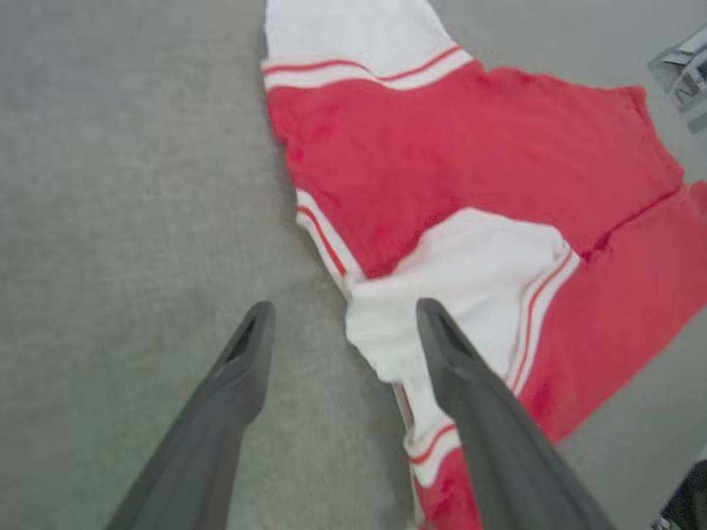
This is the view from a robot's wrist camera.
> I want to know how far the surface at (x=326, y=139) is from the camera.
20.4 centimetres
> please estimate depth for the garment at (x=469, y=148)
24.9 centimetres
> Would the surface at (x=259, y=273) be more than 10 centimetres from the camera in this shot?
Yes
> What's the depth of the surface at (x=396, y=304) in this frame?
18.6 centimetres
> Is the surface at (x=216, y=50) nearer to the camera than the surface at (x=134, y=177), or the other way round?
The surface at (x=134, y=177)
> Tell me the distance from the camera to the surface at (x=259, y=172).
19.8 centimetres
